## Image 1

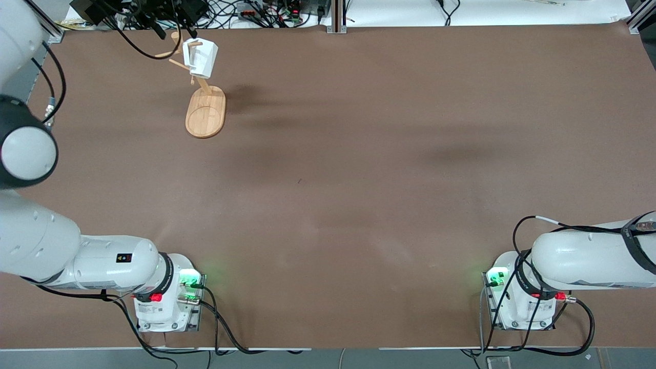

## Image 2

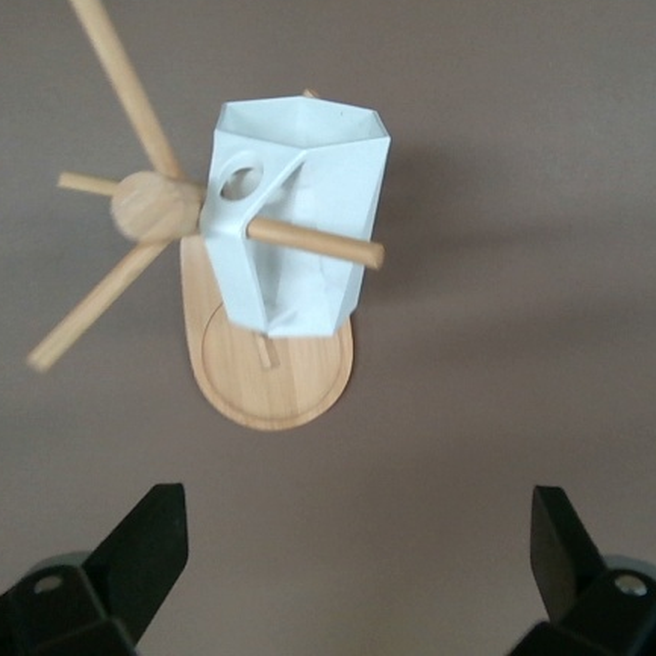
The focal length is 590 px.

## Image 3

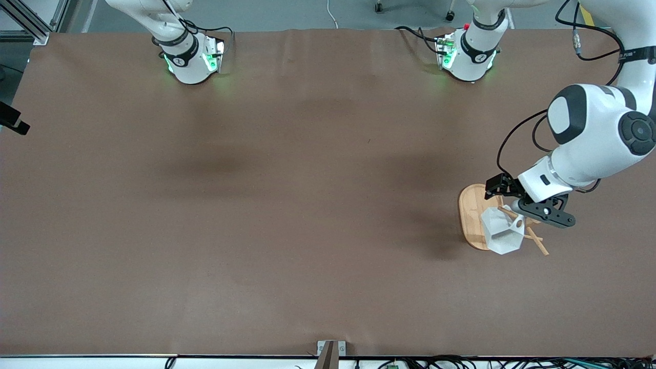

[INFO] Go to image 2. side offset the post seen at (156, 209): left 7 centimeters
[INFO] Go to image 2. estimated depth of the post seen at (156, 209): 20 centimeters
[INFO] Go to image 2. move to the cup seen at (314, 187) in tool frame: left 2 centimeters; up 10 centimeters; forward 8 centimeters
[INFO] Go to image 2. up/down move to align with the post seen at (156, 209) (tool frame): up 9 centimeters
